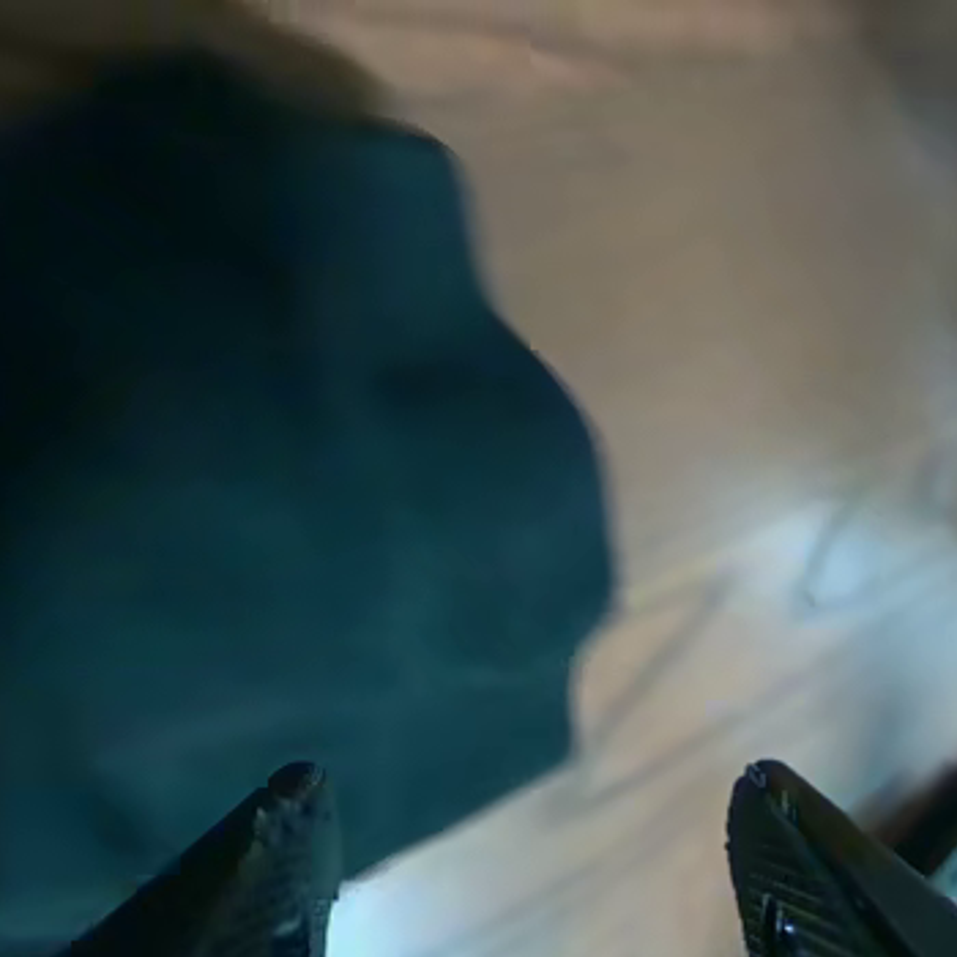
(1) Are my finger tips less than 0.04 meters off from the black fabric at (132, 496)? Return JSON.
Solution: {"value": false}
